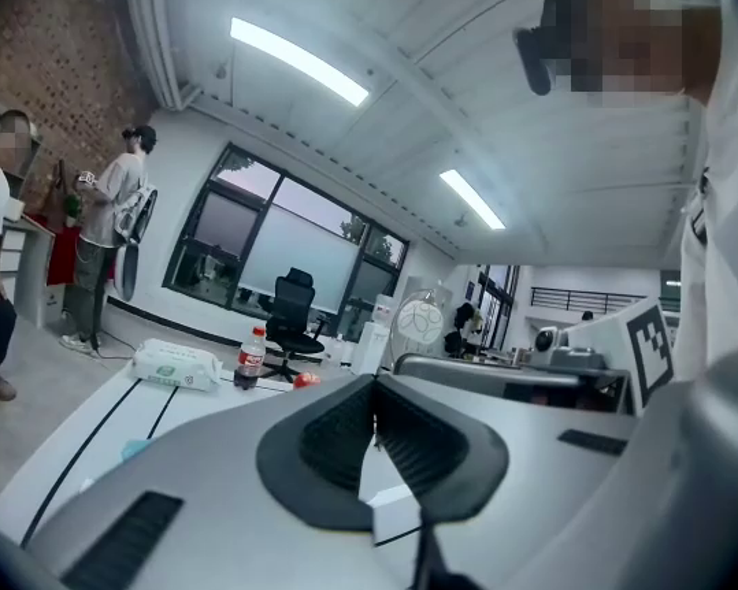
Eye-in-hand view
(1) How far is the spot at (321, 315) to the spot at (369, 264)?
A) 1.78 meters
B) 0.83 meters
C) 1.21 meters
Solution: C
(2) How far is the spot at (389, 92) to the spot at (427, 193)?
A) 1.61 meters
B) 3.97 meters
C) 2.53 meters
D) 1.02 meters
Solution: A
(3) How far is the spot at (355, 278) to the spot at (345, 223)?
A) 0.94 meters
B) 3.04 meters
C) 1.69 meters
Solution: A
